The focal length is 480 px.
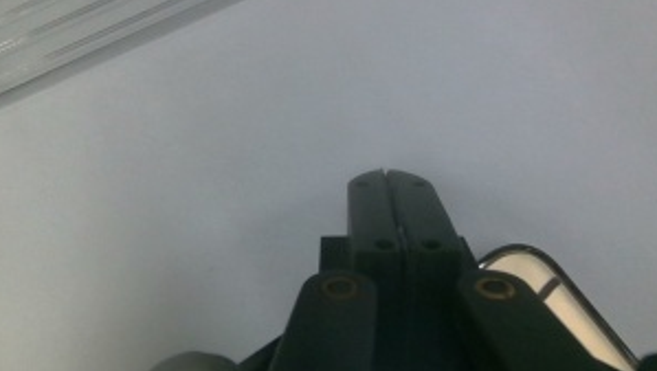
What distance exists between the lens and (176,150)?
0.125 m

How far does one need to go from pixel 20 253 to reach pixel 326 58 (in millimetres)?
95

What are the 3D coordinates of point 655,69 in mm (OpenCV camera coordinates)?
(75, -27, 106)

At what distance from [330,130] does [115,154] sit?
58mm

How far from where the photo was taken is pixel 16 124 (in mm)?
137

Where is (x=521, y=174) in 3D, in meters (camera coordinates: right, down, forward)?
(0.044, -0.003, 0.107)

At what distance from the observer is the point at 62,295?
122 mm

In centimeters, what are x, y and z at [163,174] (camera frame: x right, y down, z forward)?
(-4.2, -0.3, 12.4)

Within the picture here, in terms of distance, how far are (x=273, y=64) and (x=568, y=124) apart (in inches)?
2.91

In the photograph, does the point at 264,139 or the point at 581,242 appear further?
the point at 264,139

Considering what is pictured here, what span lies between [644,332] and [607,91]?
5.4 cm

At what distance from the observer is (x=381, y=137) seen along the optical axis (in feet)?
0.379

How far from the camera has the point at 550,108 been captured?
109mm

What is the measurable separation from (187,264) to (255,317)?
2.2 cm

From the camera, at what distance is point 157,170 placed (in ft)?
0.410

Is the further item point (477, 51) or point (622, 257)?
point (477, 51)

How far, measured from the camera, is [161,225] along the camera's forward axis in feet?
0.397

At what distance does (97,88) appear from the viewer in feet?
0.441

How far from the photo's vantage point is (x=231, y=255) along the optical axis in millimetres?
116
